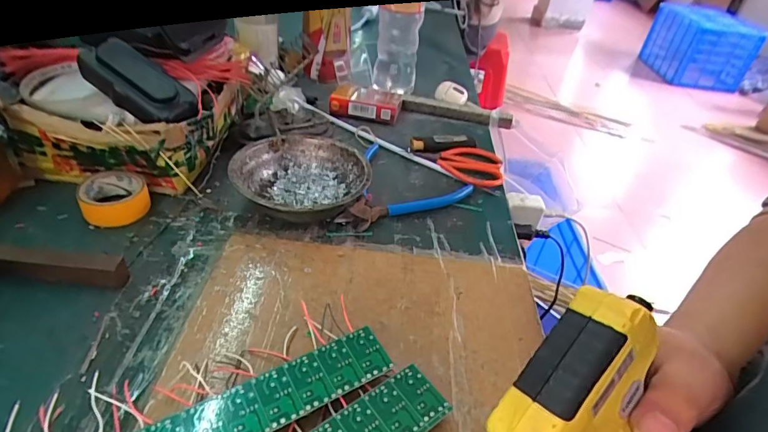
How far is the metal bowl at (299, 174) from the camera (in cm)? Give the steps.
Edge pixels: (228, 177), (372, 170)
Physical size across the view ~ 13.7 cm
Apparent size = sqrt((372 - 228)**2 + (177 - 170)**2) = 144 px
Focal length ~ 450 px
Distance = focal length * physical size / apparent size = 450 * 13.7 / 144 = 42.8 cm
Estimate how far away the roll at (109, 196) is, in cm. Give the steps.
Edge pixels: (76, 199), (151, 199)
Physical size across the view ~ 6.6 cm
Apparent size = 151 - 76 = 75 px
Distance = focal length * physical size / apparent size = 450 * 6.6 / 75 = 39.6 cm
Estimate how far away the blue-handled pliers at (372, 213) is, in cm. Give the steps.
Edge pixels: (366, 149), (469, 195)
Physical size across the view ~ 11.5 cm
Apparent size = sqrt((469 - 366)**2 + (195 - 149)**2) = 113 px
Distance = focal length * physical size / apparent size = 450 * 11.5 / 113 = 45.8 cm
